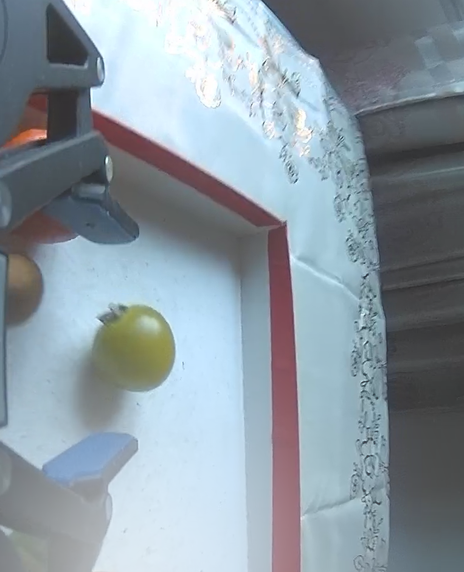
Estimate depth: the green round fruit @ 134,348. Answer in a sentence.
The distance from the camera to the green round fruit @ 134,348 is 17.4 centimeters.
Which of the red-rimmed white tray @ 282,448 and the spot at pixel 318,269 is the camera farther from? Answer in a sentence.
From the camera's viewpoint, the farther of the red-rimmed white tray @ 282,448 and the spot at pixel 318,269 is the spot at pixel 318,269.
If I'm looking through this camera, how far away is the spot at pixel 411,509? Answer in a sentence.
The scene depth at the spot at pixel 411,509 is 98.1 centimeters.
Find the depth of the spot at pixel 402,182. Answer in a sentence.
By my estimate, the spot at pixel 402,182 is 64.2 centimeters from the camera.
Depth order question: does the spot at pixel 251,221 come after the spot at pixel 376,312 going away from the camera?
No
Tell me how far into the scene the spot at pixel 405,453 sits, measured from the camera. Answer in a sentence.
The spot at pixel 405,453 appears at a camera distance of 108.9 centimeters.
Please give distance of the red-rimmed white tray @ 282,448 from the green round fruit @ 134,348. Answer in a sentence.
A straight line from the red-rimmed white tray @ 282,448 to the green round fruit @ 134,348 would be 12.5 centimeters long.
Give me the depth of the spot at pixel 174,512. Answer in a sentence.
The z-distance from the camera to the spot at pixel 174,512 is 20.5 centimeters.
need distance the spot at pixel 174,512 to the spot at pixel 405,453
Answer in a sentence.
The vector from the spot at pixel 174,512 to the spot at pixel 405,453 has a length of 106.5 centimeters.
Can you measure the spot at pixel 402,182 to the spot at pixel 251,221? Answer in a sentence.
Between the spot at pixel 402,182 and the spot at pixel 251,221, the distance is 45.8 centimeters.
